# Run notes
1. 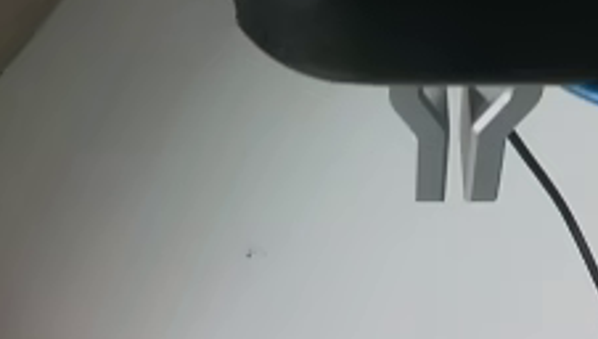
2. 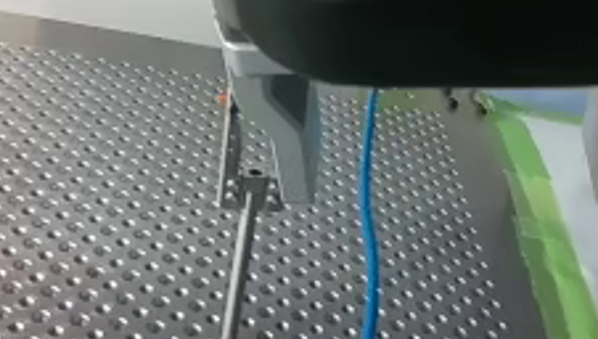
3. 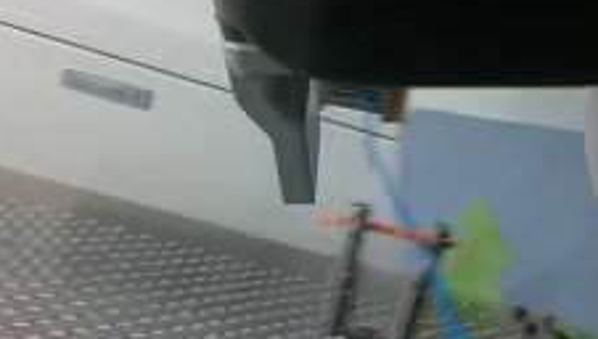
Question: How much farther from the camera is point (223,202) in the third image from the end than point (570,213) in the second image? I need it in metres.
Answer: 0.87 m

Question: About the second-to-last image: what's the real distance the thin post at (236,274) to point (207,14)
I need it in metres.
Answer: About 0.89 m

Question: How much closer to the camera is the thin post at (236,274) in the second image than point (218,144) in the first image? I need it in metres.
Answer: 1.21 m

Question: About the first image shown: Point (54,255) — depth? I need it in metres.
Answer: About 1.70 m

